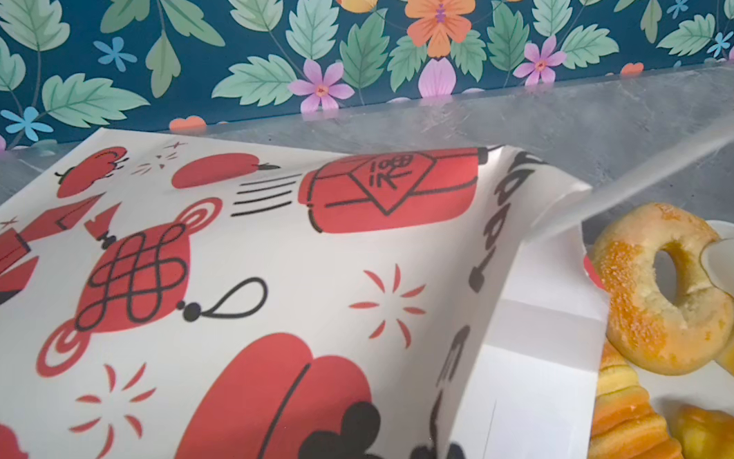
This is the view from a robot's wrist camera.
Given the point at (x=708, y=255) and the point at (x=679, y=49), the farther one from the lens is the point at (x=679, y=49).
The camera is separated from the point at (x=135, y=69) by 0.438 m.
In the real scene, the point at (x=100, y=306) and the point at (x=269, y=102) are separated by 0.326 m, point to point.
Going straight from the point at (x=135, y=69) to the point at (x=651, y=323) covers 0.448 m.
Between the point at (x=232, y=71) and the point at (x=708, y=255), the distance is 0.410 m.
Measured from the camera, the point at (x=269, y=102) is 0.476 m away.
